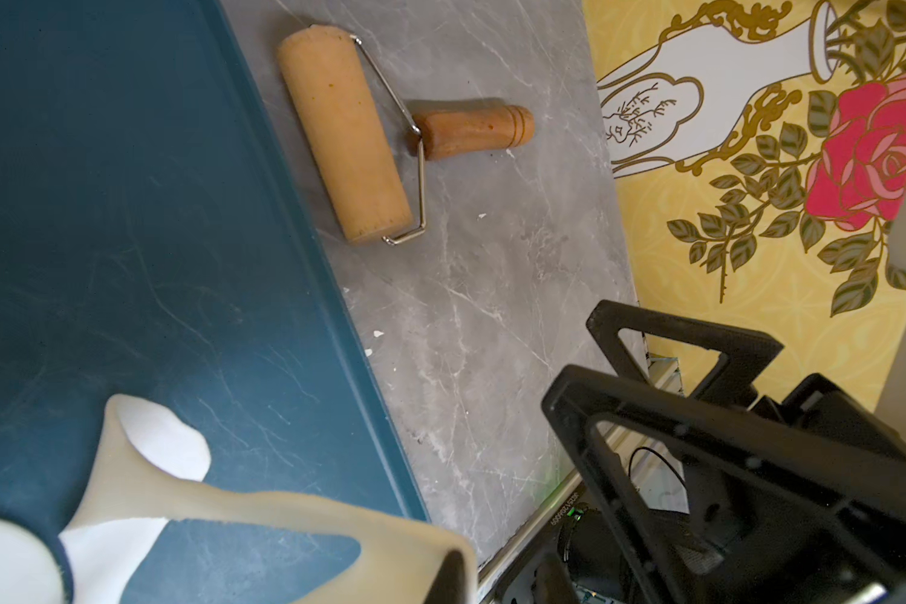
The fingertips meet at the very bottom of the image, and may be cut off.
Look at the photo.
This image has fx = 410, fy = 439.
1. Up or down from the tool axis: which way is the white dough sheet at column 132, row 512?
Down
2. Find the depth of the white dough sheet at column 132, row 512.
Around 16.2 cm
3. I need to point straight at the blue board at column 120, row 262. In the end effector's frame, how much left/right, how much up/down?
Left: 15.5 cm and up: 4.1 cm
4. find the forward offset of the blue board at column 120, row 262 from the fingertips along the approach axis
Around 10.0 cm
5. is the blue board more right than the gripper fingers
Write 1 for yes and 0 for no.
0
